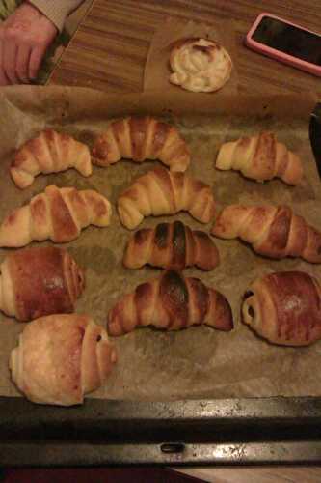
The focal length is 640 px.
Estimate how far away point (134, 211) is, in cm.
75.0
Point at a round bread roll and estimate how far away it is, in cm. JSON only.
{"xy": [200, 65], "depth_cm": 82.8}
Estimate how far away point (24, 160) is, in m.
0.76
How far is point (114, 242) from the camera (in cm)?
75.7
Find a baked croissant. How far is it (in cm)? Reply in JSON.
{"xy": [171, 305], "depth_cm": 67.7}
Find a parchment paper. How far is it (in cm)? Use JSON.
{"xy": [179, 33], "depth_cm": 87.4}
